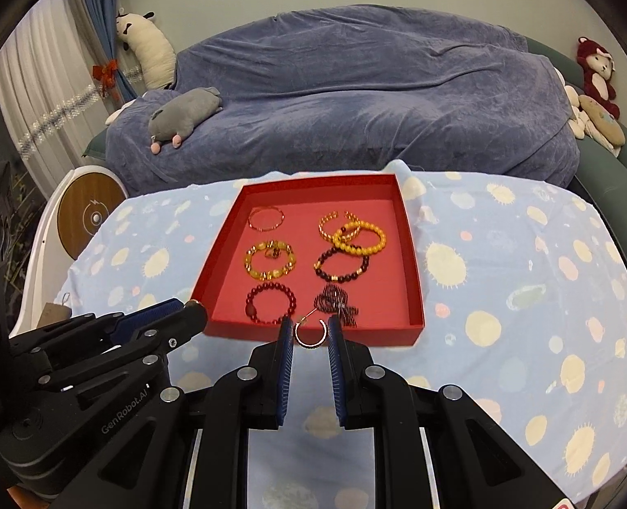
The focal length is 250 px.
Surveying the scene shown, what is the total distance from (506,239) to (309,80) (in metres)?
1.123

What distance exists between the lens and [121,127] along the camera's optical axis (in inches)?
34.83

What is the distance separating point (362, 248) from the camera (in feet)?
1.060

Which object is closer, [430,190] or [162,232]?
[430,190]

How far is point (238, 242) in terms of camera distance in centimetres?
37.2

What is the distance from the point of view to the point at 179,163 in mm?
944

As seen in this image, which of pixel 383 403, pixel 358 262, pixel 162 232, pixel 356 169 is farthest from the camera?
pixel 356 169

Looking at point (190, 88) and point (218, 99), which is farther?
point (190, 88)

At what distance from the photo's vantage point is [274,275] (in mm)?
318

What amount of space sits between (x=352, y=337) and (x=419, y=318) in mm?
64

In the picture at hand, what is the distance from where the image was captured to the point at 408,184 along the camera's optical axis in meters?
0.379

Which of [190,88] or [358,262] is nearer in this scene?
[358,262]

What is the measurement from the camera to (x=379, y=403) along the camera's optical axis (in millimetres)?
62

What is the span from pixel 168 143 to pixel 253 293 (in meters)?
1.051

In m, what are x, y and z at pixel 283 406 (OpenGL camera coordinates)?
(-0.009, -0.046, -0.067)

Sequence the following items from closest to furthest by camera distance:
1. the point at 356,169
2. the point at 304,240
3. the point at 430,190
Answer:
the point at 304,240 → the point at 430,190 → the point at 356,169

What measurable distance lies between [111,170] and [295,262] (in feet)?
4.172

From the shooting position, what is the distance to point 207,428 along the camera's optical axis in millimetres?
48

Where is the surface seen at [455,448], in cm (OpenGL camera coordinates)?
(3.5, -4.6, -4.0)

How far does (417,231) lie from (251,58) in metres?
1.312

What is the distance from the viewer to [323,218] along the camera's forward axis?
0.368 meters

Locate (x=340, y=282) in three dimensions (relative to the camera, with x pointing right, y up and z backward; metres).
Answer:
(0.032, -0.033, -0.298)

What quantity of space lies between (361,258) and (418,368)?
15.3 cm
